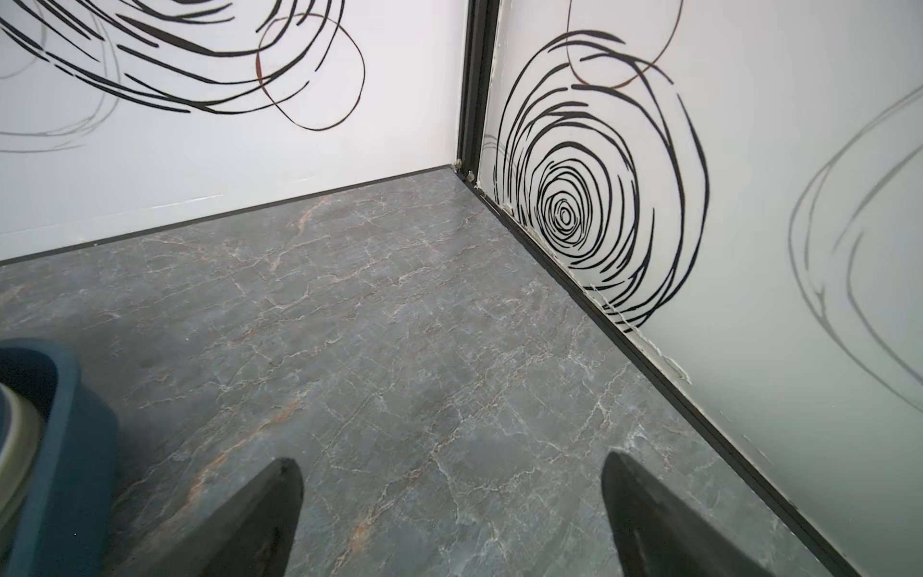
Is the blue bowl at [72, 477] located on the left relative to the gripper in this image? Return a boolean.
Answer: True
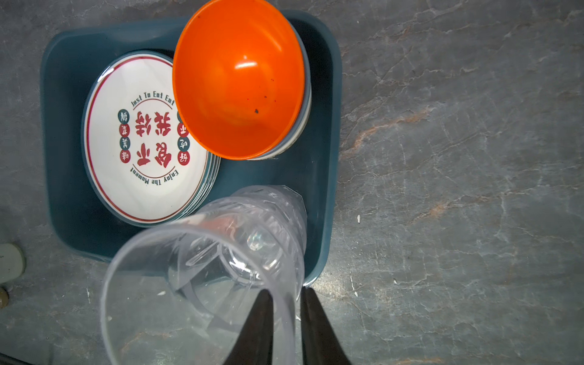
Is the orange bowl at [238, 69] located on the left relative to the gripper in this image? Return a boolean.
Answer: True
